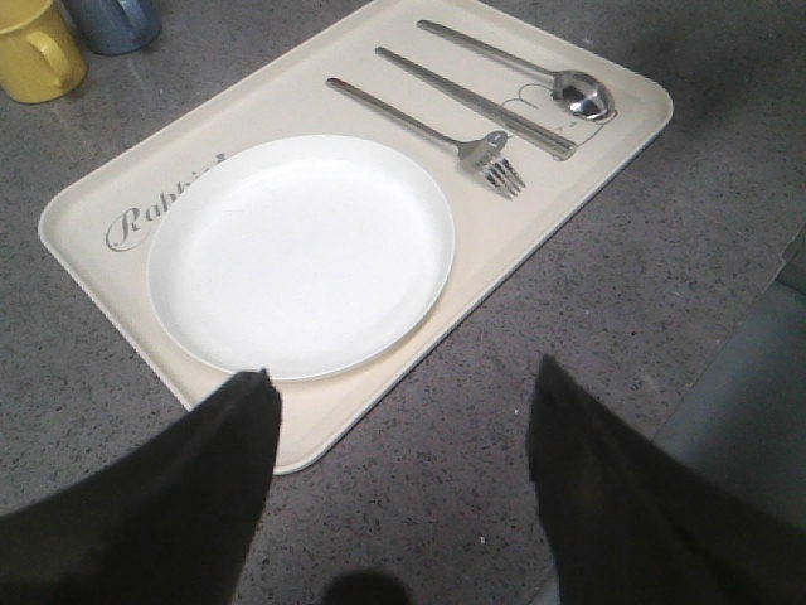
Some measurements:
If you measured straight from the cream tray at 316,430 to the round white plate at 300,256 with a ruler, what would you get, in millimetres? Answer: Approx. 114 millimetres
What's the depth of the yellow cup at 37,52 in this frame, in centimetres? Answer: Approx. 46.2 centimetres
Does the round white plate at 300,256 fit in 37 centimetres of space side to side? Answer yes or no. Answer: Yes
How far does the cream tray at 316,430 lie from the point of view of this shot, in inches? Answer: Approx. 12.6 inches
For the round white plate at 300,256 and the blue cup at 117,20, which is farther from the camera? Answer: The blue cup
